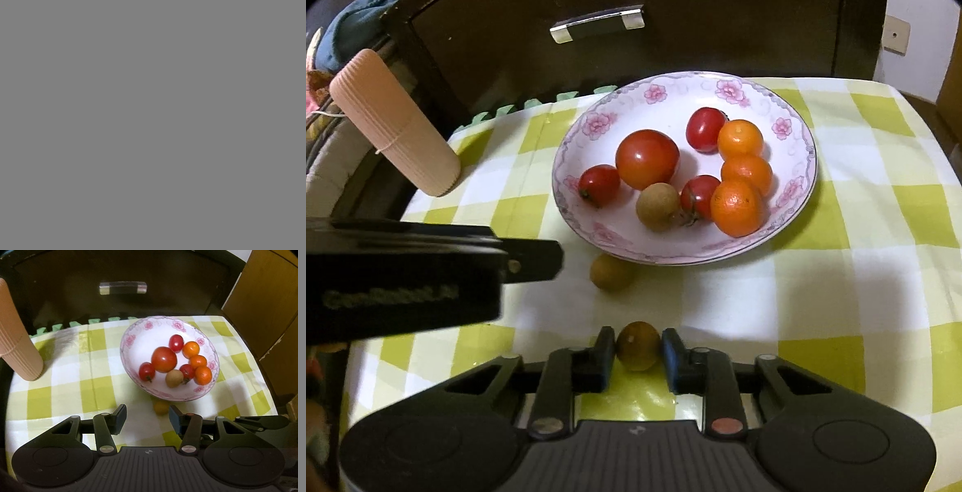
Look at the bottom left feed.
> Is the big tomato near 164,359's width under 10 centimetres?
Yes
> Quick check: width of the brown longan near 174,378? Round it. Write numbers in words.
Three centimetres
